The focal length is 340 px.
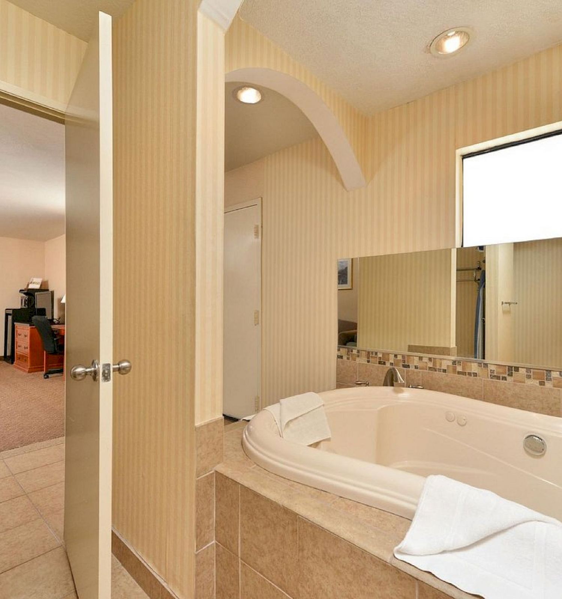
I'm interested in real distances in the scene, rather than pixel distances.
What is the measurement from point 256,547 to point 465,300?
159 centimetres

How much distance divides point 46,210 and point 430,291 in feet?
16.2

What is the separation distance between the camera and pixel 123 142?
1.52m

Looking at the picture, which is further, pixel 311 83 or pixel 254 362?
pixel 254 362

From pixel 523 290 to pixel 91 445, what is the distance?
6.56 feet

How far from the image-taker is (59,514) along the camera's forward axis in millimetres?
1822

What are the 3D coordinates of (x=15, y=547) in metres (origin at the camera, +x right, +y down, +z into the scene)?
(-1.22, 1.14, 1.57)

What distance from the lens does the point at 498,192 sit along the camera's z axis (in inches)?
71.9

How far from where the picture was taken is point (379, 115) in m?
2.18

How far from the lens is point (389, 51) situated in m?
1.63

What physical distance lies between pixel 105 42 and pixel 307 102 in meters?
1.15

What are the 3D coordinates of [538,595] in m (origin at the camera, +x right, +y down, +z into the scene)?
(0.47, 0.54, 0.63)

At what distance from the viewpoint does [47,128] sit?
251 cm

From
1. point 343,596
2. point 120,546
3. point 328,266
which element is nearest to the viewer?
point 343,596

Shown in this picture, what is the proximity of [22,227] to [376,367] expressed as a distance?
242 inches

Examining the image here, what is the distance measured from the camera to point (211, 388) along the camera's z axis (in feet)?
3.85

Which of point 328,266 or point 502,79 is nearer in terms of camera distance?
point 502,79

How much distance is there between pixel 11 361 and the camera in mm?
6238

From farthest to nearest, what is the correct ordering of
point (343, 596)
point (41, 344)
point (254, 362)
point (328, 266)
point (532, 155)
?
point (41, 344) > point (254, 362) > point (328, 266) > point (532, 155) > point (343, 596)

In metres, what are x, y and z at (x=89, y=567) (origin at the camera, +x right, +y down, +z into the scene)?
(-0.60, 0.84, 1.07)

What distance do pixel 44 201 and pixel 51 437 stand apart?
115 inches

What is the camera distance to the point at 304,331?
2592 mm

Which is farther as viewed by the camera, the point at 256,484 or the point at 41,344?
the point at 41,344
